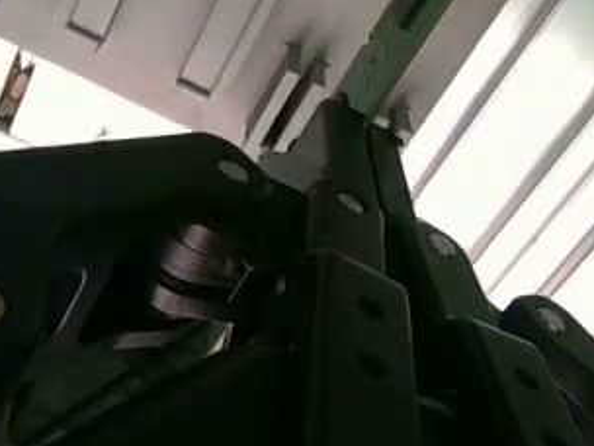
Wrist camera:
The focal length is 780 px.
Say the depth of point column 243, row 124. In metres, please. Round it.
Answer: approximately 0.30 metres
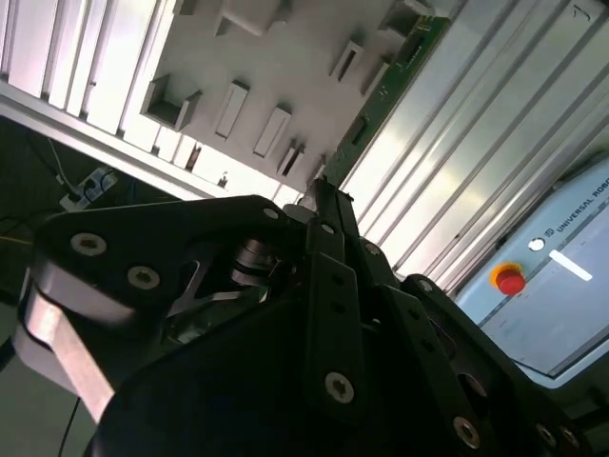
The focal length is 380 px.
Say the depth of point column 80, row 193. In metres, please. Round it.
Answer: approximately 1.32 metres
